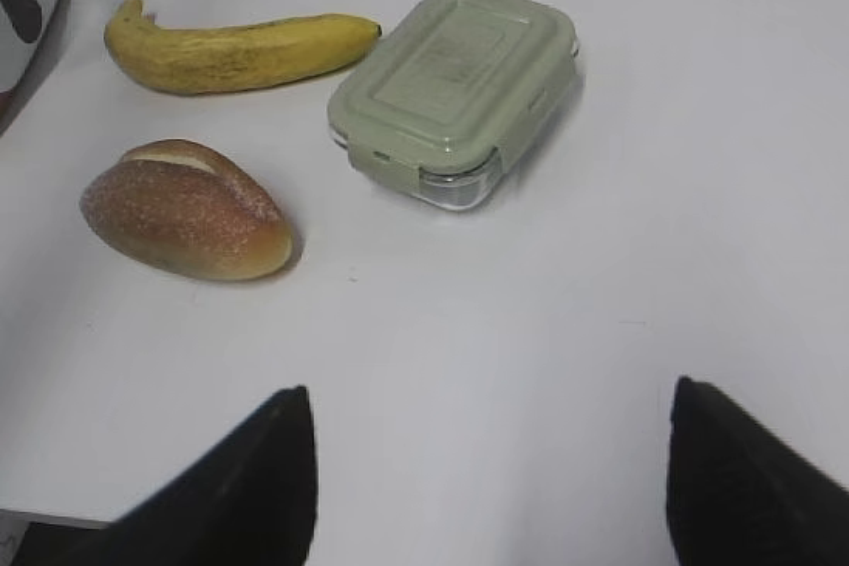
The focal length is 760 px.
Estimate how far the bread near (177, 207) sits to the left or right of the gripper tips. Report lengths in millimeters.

The sideways correction needed to align the end effector with the bread near (177, 207) is 147 mm to the left.

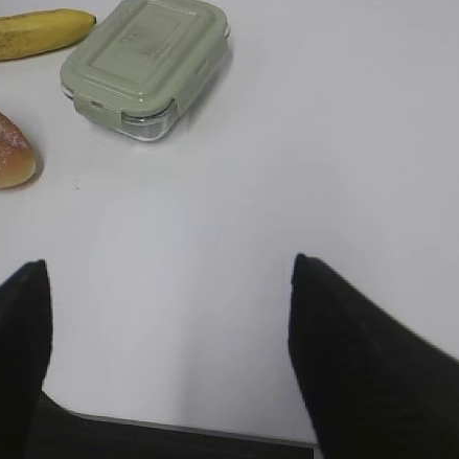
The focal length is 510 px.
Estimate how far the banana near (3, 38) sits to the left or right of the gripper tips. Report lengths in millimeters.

The sideways correction needed to align the end effector with the banana near (3, 38) is 146 mm to the left.

